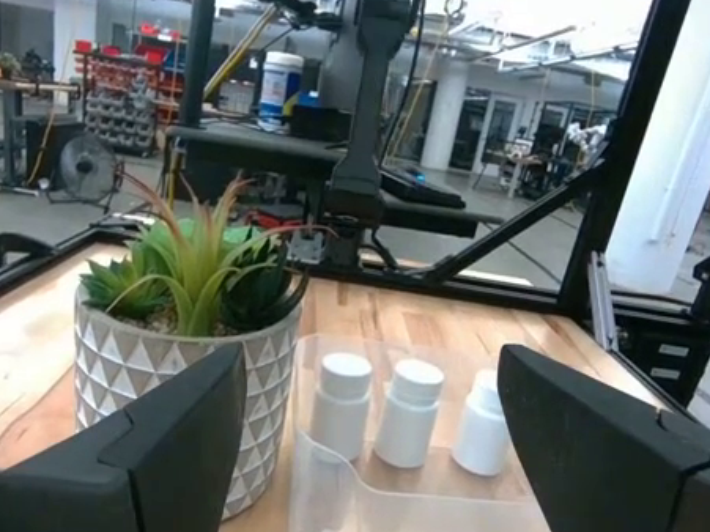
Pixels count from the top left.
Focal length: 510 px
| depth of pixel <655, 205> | 353.6 cm |
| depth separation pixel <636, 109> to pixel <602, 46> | 359.9 cm |
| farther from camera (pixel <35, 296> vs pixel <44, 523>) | pixel <35, 296> |
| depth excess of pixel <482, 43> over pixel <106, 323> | 409.4 cm |
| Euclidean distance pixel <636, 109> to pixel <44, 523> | 84.3 cm |
